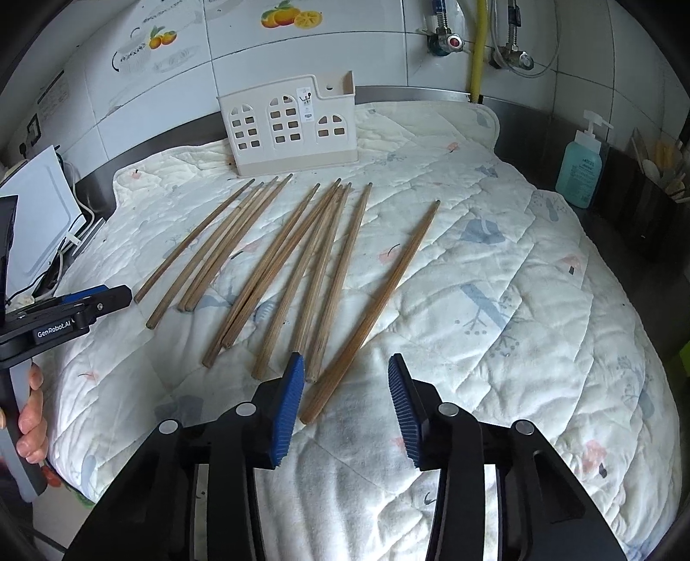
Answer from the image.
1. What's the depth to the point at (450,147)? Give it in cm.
38.5
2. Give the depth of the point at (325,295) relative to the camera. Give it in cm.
18.4
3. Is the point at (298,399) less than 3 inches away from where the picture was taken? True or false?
false
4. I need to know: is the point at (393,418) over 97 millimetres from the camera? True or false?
true
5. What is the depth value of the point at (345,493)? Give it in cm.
9.8
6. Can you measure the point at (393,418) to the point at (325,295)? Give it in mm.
95
